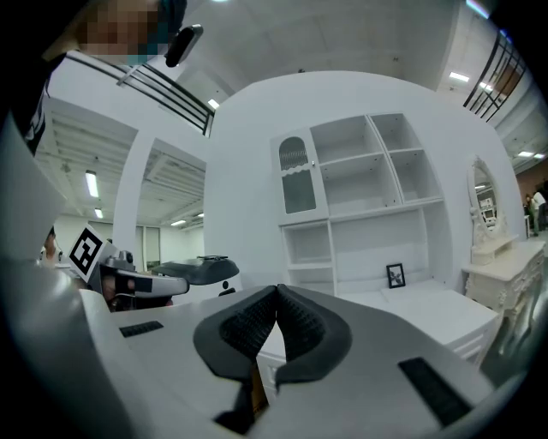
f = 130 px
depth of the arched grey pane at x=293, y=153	828 millimeters
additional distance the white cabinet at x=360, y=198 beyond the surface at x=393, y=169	280 millimeters
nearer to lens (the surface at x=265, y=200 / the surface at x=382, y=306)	The surface at x=382, y=306
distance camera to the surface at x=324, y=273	901 millimeters
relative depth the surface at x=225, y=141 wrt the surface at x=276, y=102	295 millimeters
